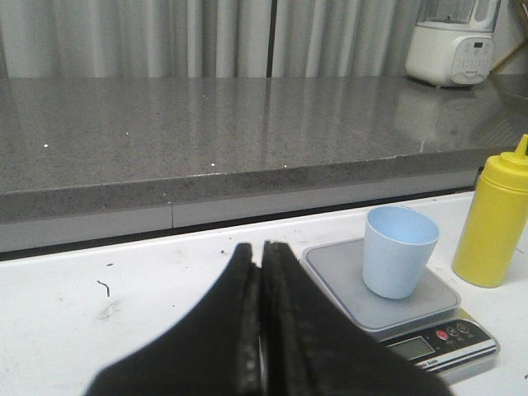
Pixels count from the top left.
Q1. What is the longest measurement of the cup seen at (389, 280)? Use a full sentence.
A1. The span of the cup seen at (389, 280) along its longest direction is 10 centimeters.

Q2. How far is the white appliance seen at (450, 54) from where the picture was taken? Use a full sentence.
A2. The distance from the camera to the white appliance seen at (450, 54) is 115 centimeters.

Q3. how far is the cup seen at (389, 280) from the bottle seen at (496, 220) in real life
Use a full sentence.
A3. A straight line from the bottle seen at (496, 220) to the cup seen at (389, 280) would be 17 centimeters long.

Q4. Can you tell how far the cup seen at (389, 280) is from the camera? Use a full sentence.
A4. In this image, the depth of the cup seen at (389, 280) is roughly 43 centimeters.

